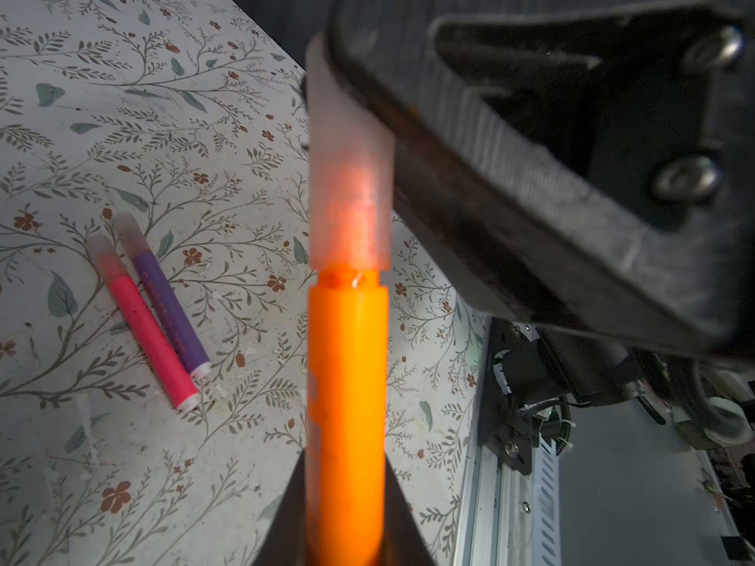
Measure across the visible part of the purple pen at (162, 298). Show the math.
Real size ≈ 13.7 cm
Edge pixels: (117, 213), (204, 377)
Size in the image = sqrt((204 - 117)^2 + (377 - 213)^2) = 186 px
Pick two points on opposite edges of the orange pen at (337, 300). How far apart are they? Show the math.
Real size ≈ 1.4 cm
Edge pixels: (308, 300), (388, 301)
Size in the image = sqrt((388 - 308)^2 + (301 - 300)^2) = 80 px
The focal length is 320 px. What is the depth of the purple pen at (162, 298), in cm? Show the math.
Distance from the camera = focal length * real size / size in the image = 320 * 13.7 / 186 = 23.6 cm
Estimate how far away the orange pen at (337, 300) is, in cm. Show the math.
Distance from the camera = focal length * real size / size in the image = 320 * 1.4 / 80 = 5.6 cm
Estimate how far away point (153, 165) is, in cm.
29.5
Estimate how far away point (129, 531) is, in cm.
17.3
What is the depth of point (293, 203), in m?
0.369
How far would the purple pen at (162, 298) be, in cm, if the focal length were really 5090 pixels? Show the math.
Distance from the camera = focal length * real size / size in the image = 5090 * 13.7 / 186 = 374.9 cm
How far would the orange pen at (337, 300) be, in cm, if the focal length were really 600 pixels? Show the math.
Distance from the camera = focal length * real size / size in the image = 600 * 1.4 / 80 = 10.5 cm
